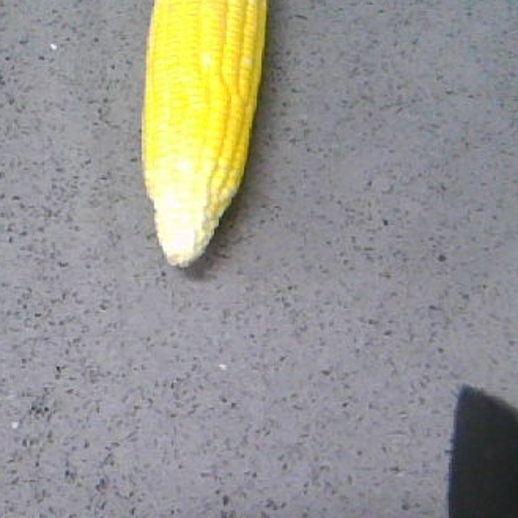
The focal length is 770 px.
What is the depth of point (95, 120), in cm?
35.1
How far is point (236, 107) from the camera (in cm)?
30.9
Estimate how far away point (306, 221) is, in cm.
32.5
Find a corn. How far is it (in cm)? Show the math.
Location: (208, 24)
Opposite edges: (147, 82), (257, 93)
Size in the image = √((257 - 147)² + (93 - 82)²) = 111 px
Actual size ≈ 4.5 cm
Distance from the camera = focal length · actual size / size in the image = 770 · 4.5 / 111 = 31.2 cm
